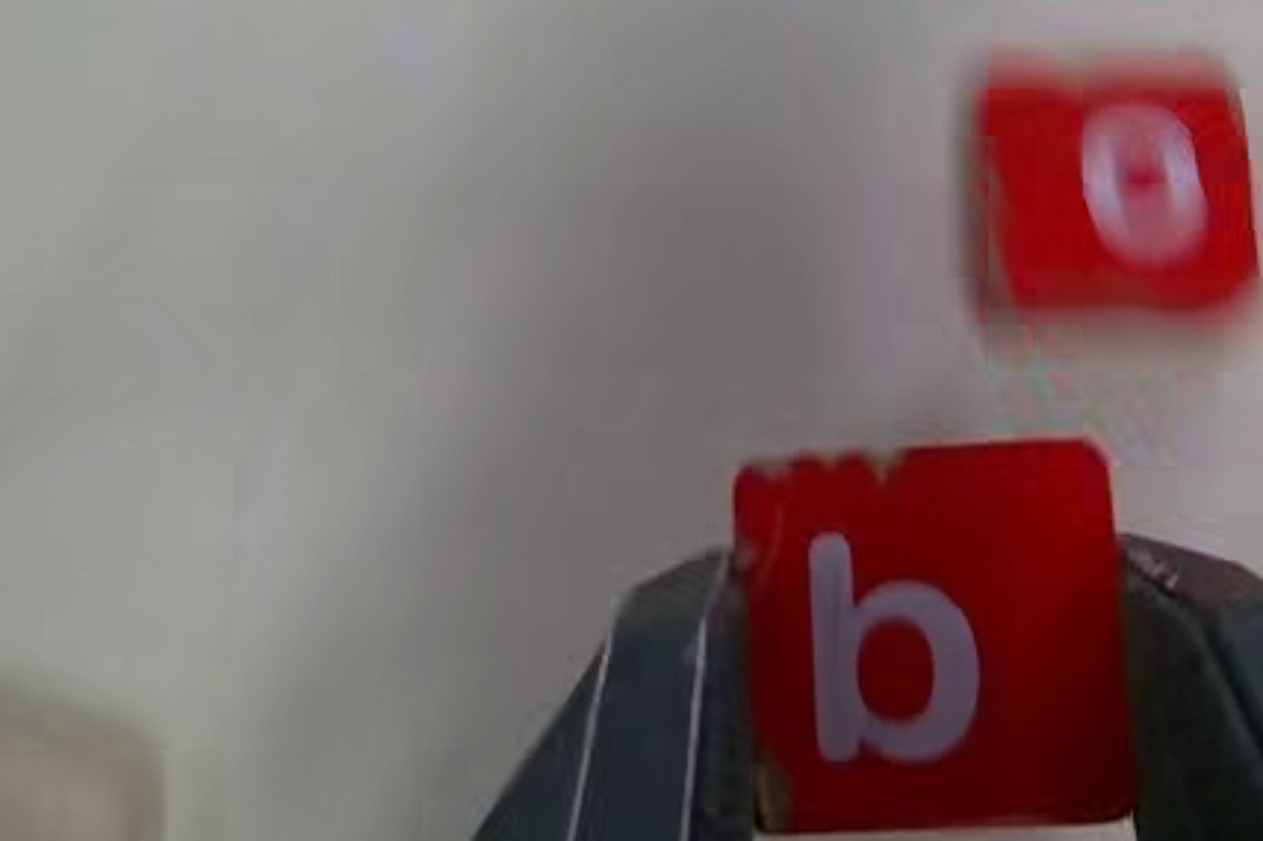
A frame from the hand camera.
the red block located at (1111, 166) breadth (cm) = 2.9
the red block located at (1111, 166) z distance from camera (cm) = 12.6
